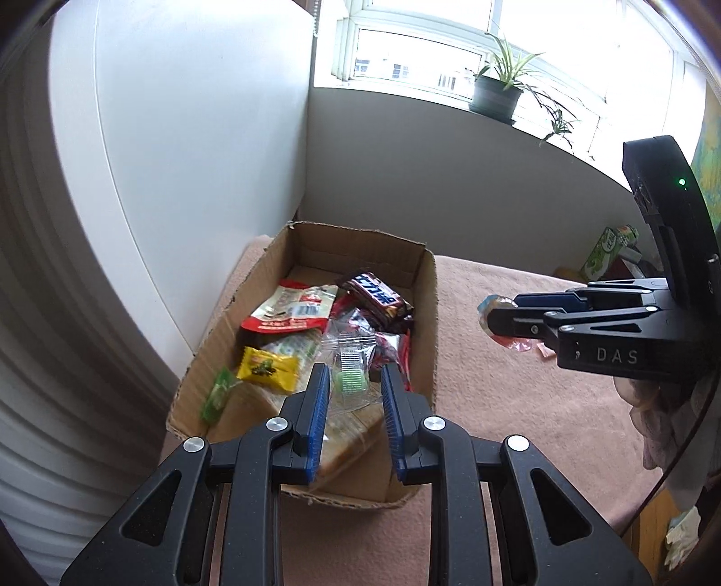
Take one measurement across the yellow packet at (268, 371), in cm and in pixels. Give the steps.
Actual span ≈ 2.4 cm
Edges: (265, 385), (274, 353)
Apparent span = √((274 - 265)² + (385 - 353)²) = 33 px
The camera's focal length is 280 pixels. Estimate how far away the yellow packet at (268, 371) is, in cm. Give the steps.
Depth = focal length × actual span / apparent span = 280 × 2.4 / 33 = 20.4 cm
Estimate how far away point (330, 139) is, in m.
0.63
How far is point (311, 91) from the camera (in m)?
0.54
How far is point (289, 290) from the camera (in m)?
0.30
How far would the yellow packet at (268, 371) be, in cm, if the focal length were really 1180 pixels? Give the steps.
Depth = focal length × actual span / apparent span = 1180 × 2.4 / 33 = 85.8 cm
